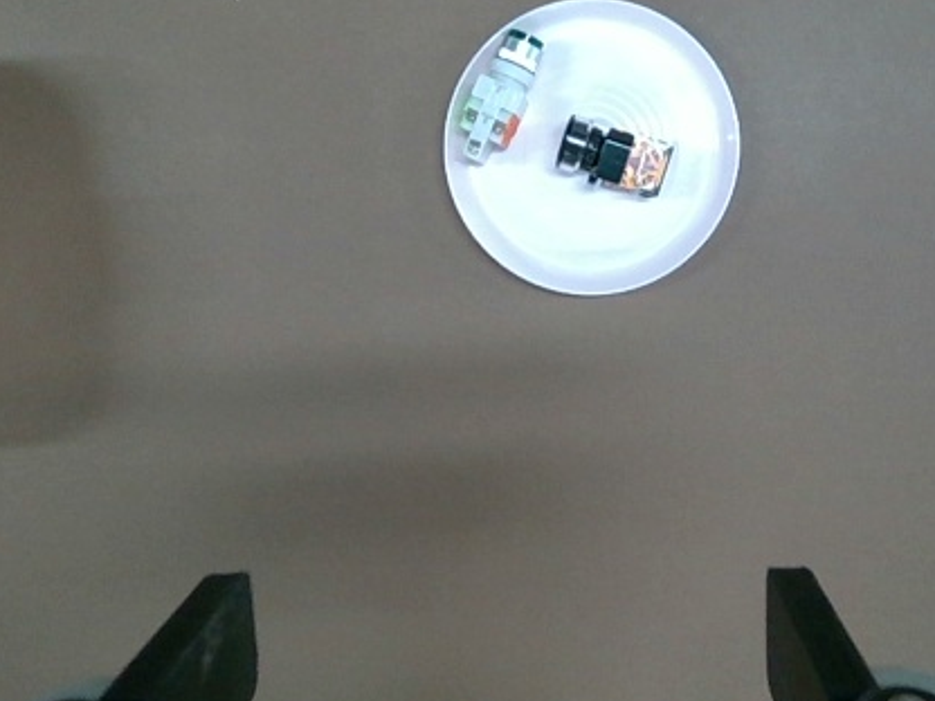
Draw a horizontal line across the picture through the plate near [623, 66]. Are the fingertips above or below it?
Below
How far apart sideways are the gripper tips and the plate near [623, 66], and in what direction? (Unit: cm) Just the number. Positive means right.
+5.0
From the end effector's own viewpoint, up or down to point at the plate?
up
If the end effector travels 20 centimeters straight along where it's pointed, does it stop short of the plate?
Yes
